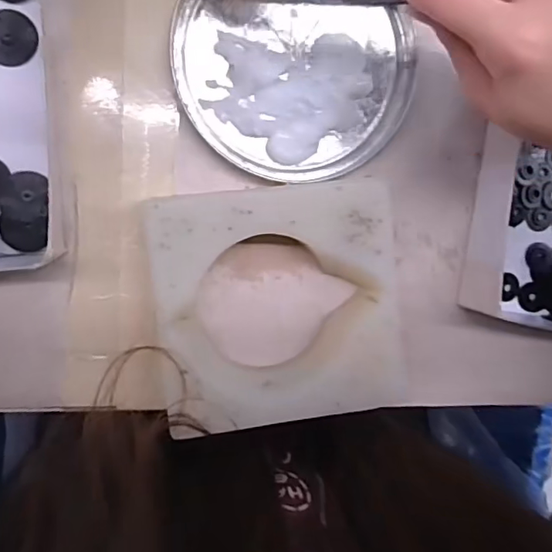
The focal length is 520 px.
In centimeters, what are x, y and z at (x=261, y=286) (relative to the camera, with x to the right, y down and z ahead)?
(-0.8, 0.6, 29.4)

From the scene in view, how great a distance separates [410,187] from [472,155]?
0.044 metres

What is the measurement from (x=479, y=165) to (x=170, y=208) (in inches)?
7.16

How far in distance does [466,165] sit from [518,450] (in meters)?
0.362

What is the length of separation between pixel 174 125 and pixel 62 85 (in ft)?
0.190

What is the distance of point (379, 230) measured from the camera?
0.890ft

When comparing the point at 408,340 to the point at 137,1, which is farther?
the point at 408,340

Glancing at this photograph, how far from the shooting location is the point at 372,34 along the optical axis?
286 millimetres

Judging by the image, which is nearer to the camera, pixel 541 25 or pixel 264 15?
pixel 541 25

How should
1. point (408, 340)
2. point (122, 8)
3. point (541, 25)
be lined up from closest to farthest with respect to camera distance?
point (541, 25), point (122, 8), point (408, 340)

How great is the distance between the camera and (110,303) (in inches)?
10.92

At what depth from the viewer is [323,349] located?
0.282 m

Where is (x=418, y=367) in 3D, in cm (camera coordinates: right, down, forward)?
(8.1, 5.2, 30.5)

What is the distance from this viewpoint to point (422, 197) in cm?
30.2

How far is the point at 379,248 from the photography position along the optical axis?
273mm

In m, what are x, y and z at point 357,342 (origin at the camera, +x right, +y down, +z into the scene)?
(0.042, 0.034, 0.276)

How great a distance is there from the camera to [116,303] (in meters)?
0.278

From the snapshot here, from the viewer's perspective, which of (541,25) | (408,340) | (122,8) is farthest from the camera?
(408,340)

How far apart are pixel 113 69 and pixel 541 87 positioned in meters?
0.196

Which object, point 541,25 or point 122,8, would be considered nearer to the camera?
point 541,25

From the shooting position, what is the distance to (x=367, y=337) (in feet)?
0.911

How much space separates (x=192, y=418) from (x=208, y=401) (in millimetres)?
11

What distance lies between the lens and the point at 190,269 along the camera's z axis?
25.7 cm
